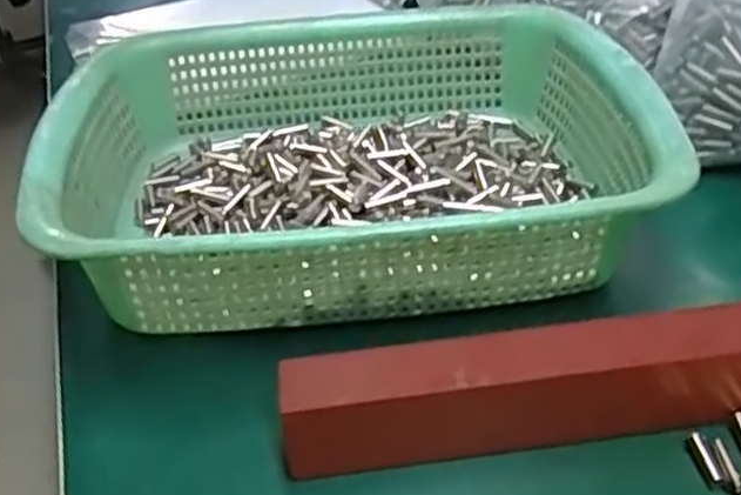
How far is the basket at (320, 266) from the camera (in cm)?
41.9
